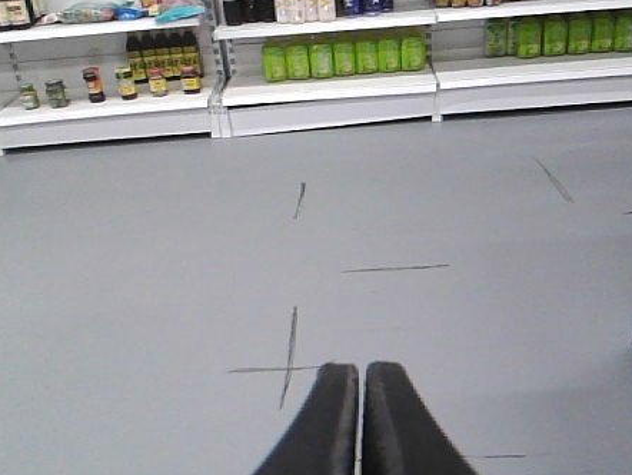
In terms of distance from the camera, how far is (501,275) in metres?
1.878

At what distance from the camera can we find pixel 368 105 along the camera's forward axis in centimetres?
298.0

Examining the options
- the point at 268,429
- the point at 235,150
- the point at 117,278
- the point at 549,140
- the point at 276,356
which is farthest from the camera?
the point at 235,150

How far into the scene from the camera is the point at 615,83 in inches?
114.60

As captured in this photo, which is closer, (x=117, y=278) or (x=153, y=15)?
(x=117, y=278)

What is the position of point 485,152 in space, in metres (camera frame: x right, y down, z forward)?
(0.640, -0.323, 2.645)

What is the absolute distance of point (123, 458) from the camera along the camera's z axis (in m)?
1.431

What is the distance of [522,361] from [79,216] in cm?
159.3

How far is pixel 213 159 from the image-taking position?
2.826 meters

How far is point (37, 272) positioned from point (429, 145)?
147.2cm

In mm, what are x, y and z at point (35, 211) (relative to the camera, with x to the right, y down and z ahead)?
(-977, -92, 2551)

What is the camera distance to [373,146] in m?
2.792

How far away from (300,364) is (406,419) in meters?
1.562

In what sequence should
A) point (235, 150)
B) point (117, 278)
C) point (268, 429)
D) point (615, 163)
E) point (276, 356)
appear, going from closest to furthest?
point (268, 429), point (276, 356), point (117, 278), point (615, 163), point (235, 150)

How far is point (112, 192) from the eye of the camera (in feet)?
8.628

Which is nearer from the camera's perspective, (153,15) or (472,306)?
(472,306)

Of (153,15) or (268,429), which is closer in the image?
(268,429)

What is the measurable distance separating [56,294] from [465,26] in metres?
2.151

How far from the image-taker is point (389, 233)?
2142 millimetres

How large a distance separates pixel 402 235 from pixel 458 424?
2.687 feet

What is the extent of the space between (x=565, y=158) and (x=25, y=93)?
2230mm

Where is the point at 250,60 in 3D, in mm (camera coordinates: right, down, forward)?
(-303, -825, 3332)

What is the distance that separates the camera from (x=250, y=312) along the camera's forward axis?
184.3 centimetres
